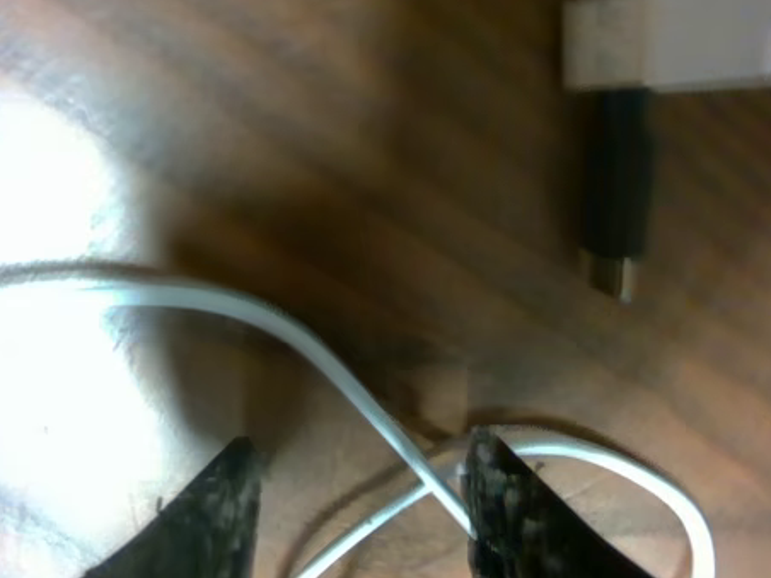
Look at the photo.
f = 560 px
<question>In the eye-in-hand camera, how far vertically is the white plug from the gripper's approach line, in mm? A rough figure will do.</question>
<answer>Up 71mm</answer>
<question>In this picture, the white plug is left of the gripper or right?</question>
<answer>Right</answer>
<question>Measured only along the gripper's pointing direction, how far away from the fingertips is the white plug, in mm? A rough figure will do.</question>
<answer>12mm</answer>
